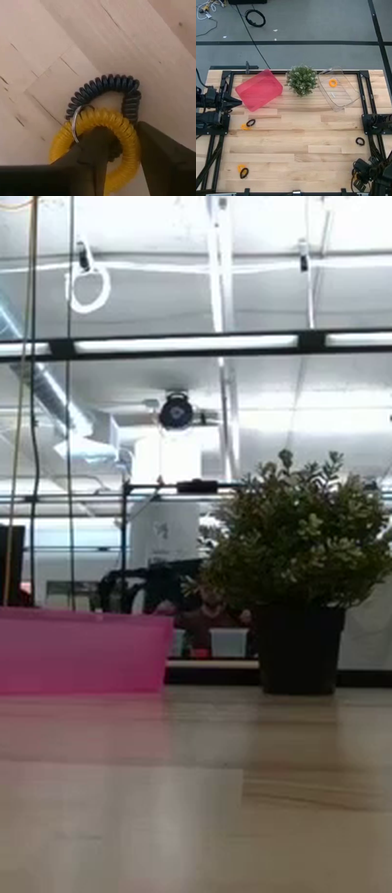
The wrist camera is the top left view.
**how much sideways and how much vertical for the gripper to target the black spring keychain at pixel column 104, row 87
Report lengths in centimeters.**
1.2 centimetres left / 2.6 centimetres up.

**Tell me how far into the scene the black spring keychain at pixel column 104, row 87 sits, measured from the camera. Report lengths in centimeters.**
10.3 centimetres.

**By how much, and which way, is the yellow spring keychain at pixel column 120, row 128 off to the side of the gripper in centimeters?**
0.3 centimetres left.

